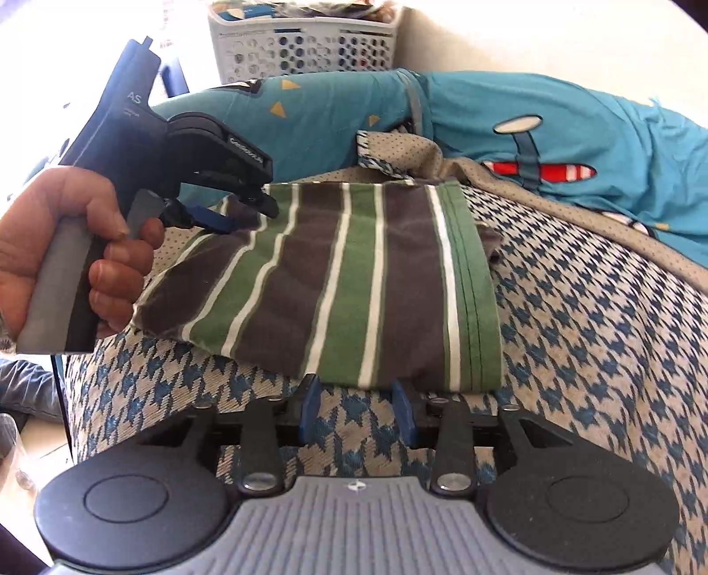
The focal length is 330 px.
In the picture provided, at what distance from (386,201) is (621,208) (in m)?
0.281

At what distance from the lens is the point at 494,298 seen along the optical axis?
0.564 ft

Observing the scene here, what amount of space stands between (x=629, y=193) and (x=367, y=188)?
0.306 m

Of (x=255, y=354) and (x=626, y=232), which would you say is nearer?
(x=255, y=354)

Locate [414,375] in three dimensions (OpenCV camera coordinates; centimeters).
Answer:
(3.0, 3.6, 16.7)

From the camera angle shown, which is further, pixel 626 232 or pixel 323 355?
pixel 626 232

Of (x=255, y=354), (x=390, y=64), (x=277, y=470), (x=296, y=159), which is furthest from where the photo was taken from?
(x=390, y=64)

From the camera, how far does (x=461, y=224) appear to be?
22.5cm

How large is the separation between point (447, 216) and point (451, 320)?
104mm

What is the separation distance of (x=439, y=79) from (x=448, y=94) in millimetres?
40

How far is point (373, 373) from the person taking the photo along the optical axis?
17.1 centimetres

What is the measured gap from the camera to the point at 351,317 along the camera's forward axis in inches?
7.47

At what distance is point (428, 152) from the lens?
16.95 inches

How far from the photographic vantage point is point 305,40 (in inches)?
15.31

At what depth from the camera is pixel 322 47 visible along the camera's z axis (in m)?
0.415

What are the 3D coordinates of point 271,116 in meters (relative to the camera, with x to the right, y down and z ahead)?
(-0.099, -0.221, 0.330)

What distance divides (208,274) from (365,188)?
151mm

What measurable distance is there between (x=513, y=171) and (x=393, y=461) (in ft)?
1.296

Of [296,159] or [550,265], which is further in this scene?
[296,159]

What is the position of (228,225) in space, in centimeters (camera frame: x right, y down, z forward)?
(-11.0, -7.0, 26.5)

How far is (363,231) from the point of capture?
0.830 ft

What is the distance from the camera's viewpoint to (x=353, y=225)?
0.260m

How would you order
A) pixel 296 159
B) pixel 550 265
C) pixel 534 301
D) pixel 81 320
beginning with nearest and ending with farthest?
1. pixel 81 320
2. pixel 534 301
3. pixel 550 265
4. pixel 296 159
